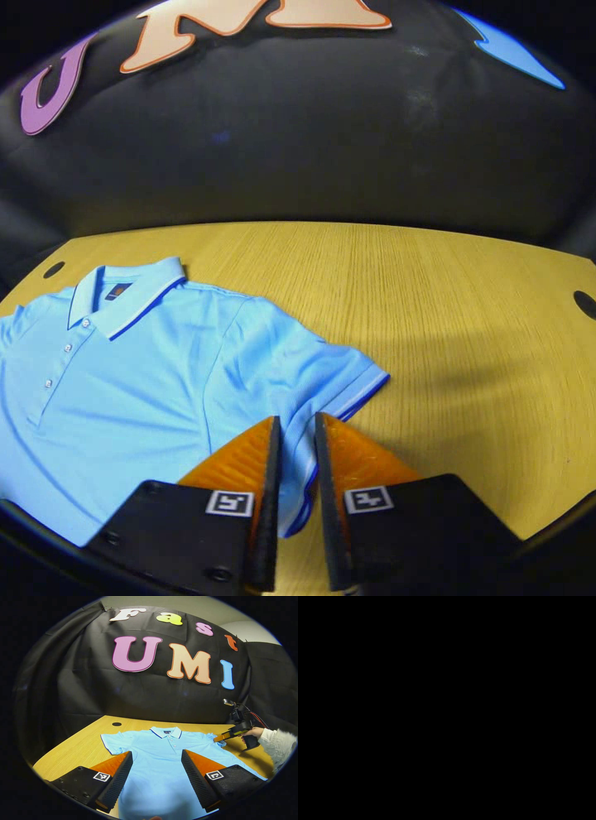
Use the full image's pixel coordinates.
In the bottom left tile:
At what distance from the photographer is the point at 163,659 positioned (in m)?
0.55

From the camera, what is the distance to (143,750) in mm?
308

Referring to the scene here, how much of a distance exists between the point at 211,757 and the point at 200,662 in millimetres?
630

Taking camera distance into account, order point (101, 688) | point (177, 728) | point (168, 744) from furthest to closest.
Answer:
point (101, 688), point (177, 728), point (168, 744)

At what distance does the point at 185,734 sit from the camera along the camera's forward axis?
0.44 metres

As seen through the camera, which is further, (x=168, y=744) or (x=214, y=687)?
(x=214, y=687)

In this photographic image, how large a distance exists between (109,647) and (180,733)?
76.8cm

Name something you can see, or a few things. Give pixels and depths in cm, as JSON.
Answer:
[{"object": "shirt", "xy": [159, 761], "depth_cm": 25.7}]

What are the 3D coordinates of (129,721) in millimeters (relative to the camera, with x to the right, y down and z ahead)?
(-121, 89, 582)

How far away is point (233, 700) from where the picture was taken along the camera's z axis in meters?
0.58

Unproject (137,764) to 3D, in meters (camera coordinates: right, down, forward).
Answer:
(-0.035, 0.180, 0.237)

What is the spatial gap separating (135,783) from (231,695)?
33.73 inches

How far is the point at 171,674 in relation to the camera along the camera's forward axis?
0.56 meters

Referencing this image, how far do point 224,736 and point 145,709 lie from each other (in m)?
0.47

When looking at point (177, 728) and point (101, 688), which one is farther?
point (101, 688)

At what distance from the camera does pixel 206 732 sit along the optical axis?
0.48m

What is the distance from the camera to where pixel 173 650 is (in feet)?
1.76

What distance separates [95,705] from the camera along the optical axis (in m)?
0.59
